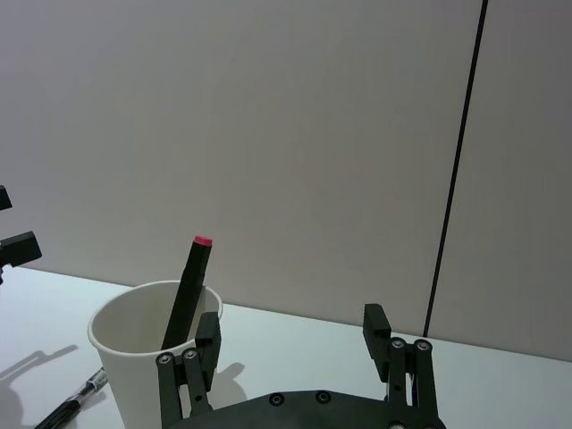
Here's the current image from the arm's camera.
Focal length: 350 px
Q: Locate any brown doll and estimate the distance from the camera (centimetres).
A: I can't find the brown doll in this picture.
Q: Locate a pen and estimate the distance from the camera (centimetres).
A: column 76, row 403, 30 cm
